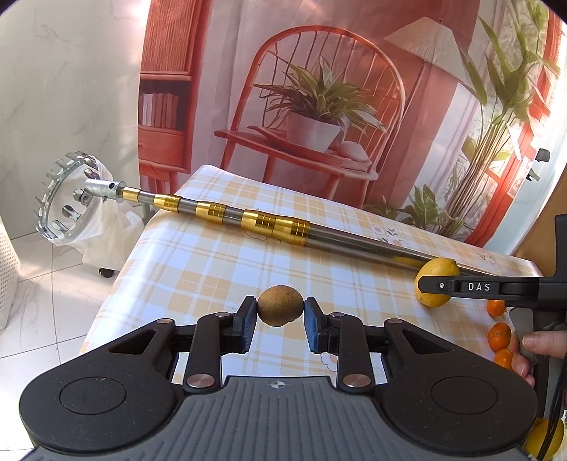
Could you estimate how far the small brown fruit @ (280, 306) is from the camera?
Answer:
The estimated depth of the small brown fruit @ (280, 306) from the camera is 132 mm.
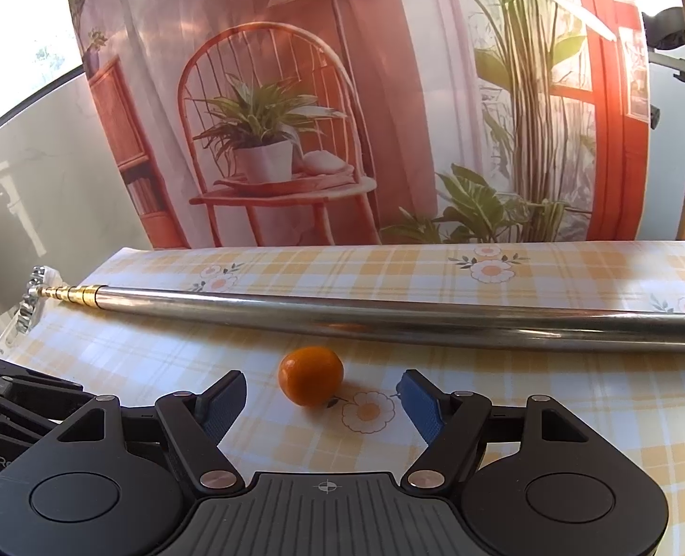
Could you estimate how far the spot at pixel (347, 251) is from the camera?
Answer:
The estimated depth of the spot at pixel (347, 251) from the camera is 372 mm.
